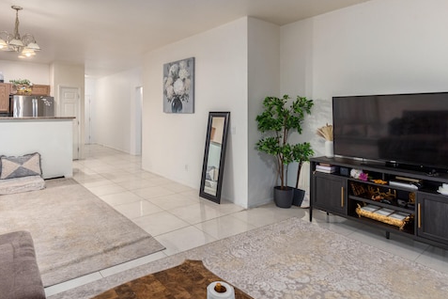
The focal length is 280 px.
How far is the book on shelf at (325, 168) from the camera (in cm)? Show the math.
Edge pixels: (315, 167), (336, 170)
True span ~ 26.6 cm
Span in the image = sqrt((336 - 315)**2 + (170 - 167)**2) = 21 px
Distance = focal length * true span / span in the image = 280 * 26.6 / 21 = 354.7 cm
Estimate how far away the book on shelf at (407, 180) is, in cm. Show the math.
Edge pixels: (395, 177), (420, 181)
True span ~ 26.2 cm
Span in the image = sqrt((420 - 395)**2 + (181 - 177)**2) = 25 px
Distance = focal length * true span / span in the image = 280 * 26.2 / 25 = 293.4 cm
